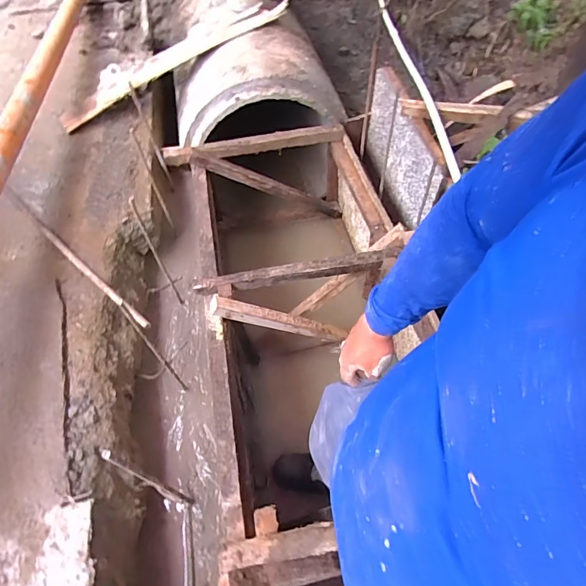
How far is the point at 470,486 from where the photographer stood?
22.4cm

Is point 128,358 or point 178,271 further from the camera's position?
point 178,271

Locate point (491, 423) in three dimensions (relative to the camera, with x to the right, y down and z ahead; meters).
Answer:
(0.098, 0.064, 0.208)

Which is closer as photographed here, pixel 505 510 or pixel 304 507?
pixel 505 510

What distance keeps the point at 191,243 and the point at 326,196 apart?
787mm

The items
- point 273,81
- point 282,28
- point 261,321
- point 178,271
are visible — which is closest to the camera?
point 261,321

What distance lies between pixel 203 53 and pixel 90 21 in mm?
806

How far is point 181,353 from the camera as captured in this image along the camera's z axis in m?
1.259

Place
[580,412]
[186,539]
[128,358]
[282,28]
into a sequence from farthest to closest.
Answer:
[282,28], [128,358], [186,539], [580,412]

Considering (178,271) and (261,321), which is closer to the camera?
(261,321)

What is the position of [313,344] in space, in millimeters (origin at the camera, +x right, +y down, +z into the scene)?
(78, 195, 1603)

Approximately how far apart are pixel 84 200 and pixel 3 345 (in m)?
0.548

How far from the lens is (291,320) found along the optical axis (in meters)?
1.326

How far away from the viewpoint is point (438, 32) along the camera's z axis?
2.044 metres

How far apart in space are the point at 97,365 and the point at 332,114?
1.300 m

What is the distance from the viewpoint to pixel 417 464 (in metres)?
0.277

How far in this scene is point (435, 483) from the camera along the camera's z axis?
26.1 cm

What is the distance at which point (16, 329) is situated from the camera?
1.083m

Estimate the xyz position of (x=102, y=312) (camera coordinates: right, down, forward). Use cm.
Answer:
(-52.3, 5.4, 116.4)

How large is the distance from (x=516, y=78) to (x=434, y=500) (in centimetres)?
198.6

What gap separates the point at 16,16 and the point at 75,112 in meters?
1.003

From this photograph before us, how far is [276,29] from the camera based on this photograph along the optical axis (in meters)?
1.801

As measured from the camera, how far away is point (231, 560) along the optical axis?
2.703 feet
